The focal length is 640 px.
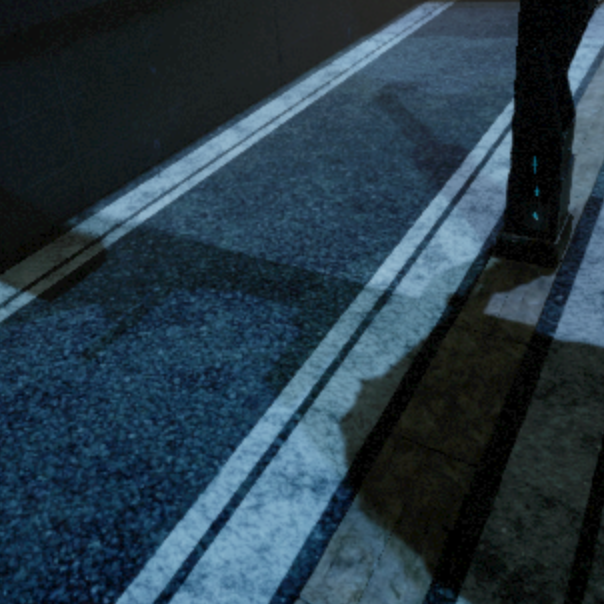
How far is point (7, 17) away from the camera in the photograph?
5565 mm

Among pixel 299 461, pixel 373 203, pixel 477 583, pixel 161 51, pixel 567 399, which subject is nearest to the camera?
pixel 477 583

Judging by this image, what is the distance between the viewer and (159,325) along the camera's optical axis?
5.65m

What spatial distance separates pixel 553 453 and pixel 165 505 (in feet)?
7.97

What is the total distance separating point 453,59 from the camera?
11200 mm

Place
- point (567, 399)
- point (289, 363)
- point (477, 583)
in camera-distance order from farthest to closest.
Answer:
point (289, 363)
point (567, 399)
point (477, 583)

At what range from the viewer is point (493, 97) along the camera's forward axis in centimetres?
951

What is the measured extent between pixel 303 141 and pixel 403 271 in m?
3.41

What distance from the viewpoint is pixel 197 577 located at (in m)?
3.84

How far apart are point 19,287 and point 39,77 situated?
2274mm

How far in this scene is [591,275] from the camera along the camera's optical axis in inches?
233

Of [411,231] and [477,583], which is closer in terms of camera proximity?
[477,583]

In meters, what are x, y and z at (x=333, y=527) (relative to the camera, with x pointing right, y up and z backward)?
(0.14, -1.27, -4.09)

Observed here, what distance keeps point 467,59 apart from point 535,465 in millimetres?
8662

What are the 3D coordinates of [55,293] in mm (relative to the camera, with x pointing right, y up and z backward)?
(-2465, 101, -6144)

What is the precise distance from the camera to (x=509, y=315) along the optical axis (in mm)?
5481

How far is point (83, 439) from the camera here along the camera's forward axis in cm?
465

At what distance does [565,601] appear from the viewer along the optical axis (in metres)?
3.72

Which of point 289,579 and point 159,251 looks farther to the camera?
point 159,251

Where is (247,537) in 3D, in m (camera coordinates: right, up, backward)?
(-0.36, -1.33, -4.03)

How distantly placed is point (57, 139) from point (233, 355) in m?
3.49

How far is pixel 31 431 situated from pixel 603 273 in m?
4.84

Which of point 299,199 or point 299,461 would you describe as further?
point 299,199
